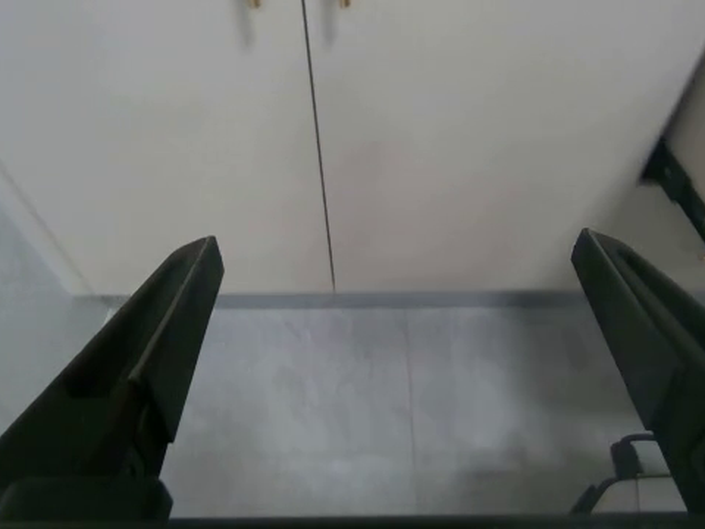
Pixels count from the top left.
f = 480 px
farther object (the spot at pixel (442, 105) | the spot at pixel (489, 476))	spot at pixel (489, 476)
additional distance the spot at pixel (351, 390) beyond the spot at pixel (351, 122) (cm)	27.3
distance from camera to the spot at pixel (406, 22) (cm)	44.7
